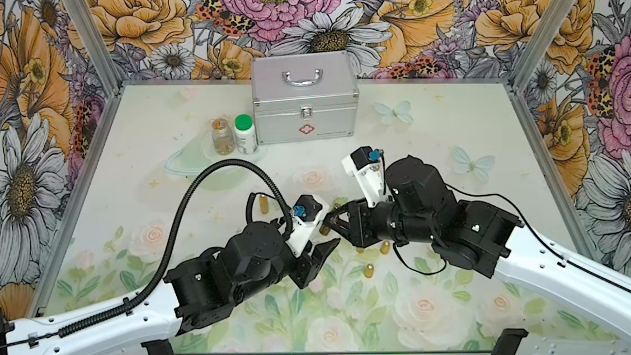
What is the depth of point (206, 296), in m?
0.553
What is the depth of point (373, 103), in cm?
120.0
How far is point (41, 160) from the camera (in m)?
0.934
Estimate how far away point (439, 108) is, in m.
1.199
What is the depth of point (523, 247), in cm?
50.0
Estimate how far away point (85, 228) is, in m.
0.950
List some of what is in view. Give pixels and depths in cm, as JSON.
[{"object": "clear jar brown contents", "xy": [223, 140], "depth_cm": 105.5}, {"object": "white bottle green cap", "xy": [244, 124], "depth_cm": 101.7}]
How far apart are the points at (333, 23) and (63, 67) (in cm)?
67.9
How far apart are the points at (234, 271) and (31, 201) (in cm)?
59.3
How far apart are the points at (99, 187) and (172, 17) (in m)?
0.464
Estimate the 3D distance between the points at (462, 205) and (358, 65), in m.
0.717
